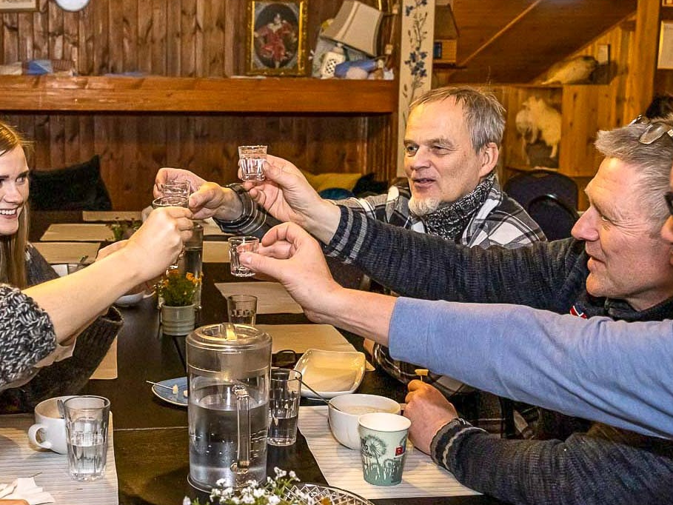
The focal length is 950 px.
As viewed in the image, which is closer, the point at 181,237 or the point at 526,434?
the point at 181,237

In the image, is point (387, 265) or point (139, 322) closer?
point (387, 265)

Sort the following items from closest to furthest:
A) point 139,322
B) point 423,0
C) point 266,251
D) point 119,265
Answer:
point 119,265, point 266,251, point 139,322, point 423,0

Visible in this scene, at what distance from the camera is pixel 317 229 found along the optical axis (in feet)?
7.37

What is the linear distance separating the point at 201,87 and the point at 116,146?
121 cm

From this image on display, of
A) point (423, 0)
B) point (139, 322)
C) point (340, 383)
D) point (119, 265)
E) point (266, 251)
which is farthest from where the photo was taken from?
point (423, 0)

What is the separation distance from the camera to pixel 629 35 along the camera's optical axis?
9305mm

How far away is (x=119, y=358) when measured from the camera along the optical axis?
2.30 meters

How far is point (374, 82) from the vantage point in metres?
7.09

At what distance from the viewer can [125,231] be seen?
11.9 feet

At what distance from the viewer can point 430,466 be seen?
165 cm

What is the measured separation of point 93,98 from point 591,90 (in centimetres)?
499

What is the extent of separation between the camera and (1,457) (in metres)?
1.60

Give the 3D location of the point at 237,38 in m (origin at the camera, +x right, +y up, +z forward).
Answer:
(-0.81, 1.74, 7.72)

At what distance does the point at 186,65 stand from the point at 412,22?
6.32 feet

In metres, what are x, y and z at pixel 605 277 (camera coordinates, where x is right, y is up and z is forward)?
(0.52, -0.05, 1.90)

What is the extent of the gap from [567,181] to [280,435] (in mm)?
3481

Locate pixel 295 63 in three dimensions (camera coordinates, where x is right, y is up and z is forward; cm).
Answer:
(-34, 154, 777)

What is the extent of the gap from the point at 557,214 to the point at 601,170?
238 cm

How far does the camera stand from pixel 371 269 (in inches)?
88.1

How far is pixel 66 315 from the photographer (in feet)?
4.24

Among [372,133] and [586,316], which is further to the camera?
[372,133]

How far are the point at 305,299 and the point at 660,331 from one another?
1.82ft
